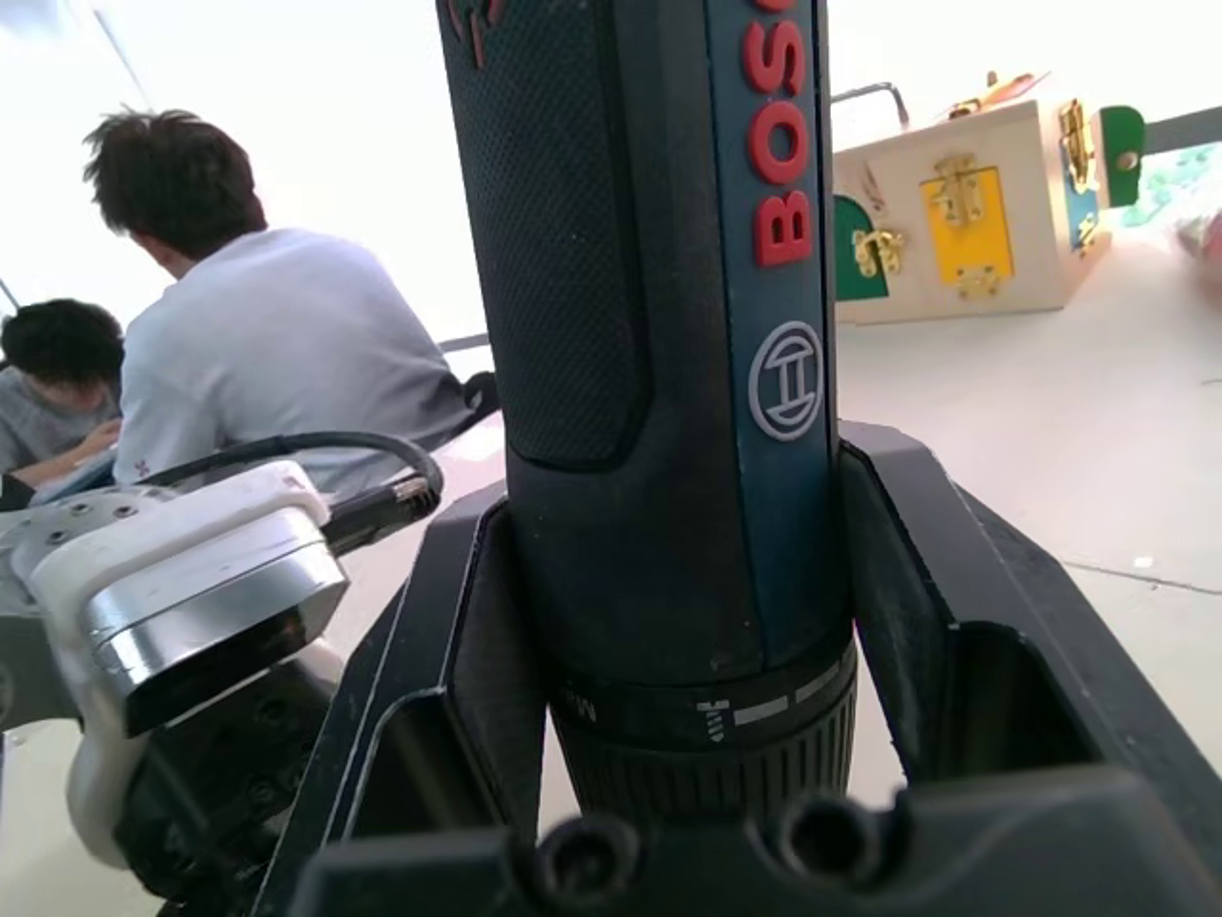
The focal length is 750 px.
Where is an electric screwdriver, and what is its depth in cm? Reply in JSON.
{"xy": [642, 138], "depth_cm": 5.9}
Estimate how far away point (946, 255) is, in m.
0.50
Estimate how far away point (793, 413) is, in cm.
7.1
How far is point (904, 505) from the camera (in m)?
0.07
